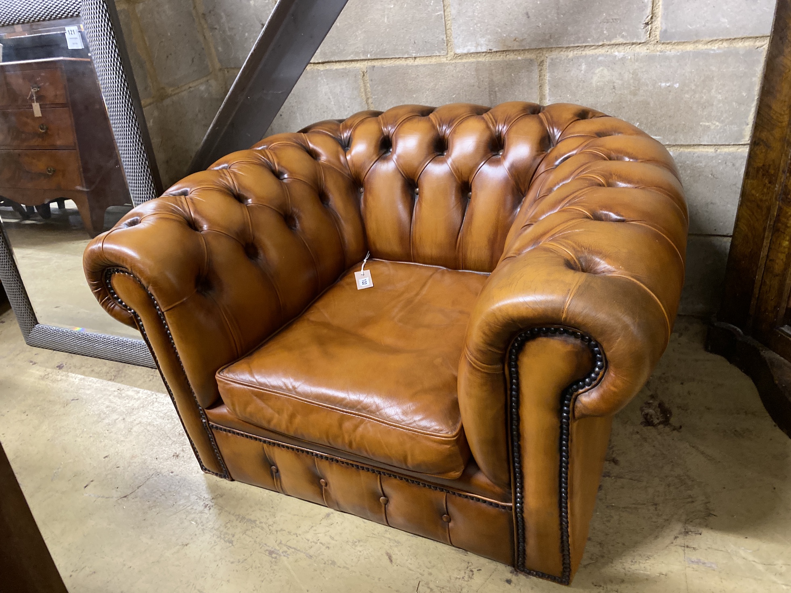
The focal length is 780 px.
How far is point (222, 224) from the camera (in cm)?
143.4
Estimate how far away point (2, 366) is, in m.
2.058
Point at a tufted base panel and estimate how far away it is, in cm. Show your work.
Location: (371, 494)
Edge pixels: (217, 442), (511, 537)
Size in the image = √((511 − 217)² + (537 − 442)²) = 309 px
Actual size ≈ 54.8 cm
Distance = focal length × actual size / size in the image = 780 × 54.8 / 309 = 138.3 cm
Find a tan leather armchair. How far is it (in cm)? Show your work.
Location: (436, 326)
Edge pixels: (108, 312), (673, 316)
Size in the image = √((673 − 108)² + (316 − 312)²) = 565 px
Actual size ≈ 98.7 cm
Distance = focal length × actual size / size in the image = 780 × 98.7 / 565 = 136.3 cm
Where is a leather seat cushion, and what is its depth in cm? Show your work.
Location: (369, 369)
Edge pixels: (231, 410), (463, 338)
Size in the image = √((463 − 231)² + (410 − 338)²) = 243 px
Actual size ≈ 42.1 cm
Distance = focal length × actual size / size in the image = 780 × 42.1 / 243 = 135.1 cm
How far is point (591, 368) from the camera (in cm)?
104.1
